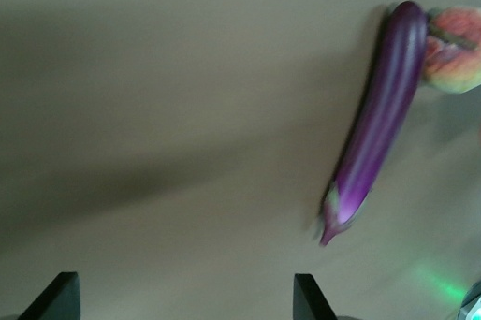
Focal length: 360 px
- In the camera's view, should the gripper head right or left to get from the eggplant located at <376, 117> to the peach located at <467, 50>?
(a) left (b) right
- b
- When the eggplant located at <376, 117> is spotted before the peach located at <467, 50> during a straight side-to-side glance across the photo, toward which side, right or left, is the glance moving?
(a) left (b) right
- b
